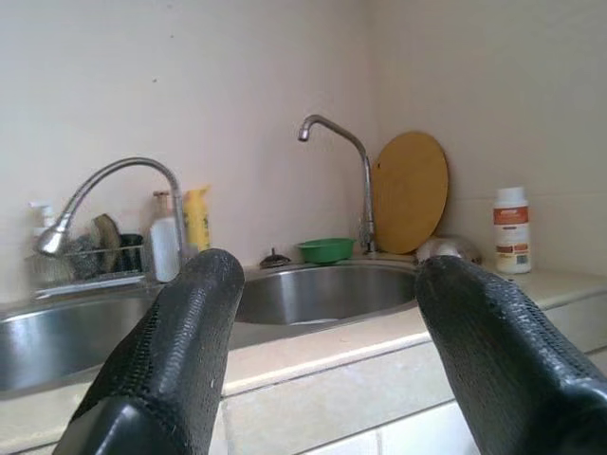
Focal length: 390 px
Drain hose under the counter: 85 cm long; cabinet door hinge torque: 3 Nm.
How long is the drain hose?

The drain hose is 85 cm long.

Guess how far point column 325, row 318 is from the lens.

Around 34.0 in

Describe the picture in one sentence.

A gripper's two dark textured fingers point towards a kitchen counter with two metal sinks, two curved taps, some bottles, a green bowl and a round wooden board leaning on the wall.

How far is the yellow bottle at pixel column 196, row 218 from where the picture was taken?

Around 33.2 in

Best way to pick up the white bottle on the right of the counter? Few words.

Grip its sides, keep it upright

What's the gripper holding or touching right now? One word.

Nothing

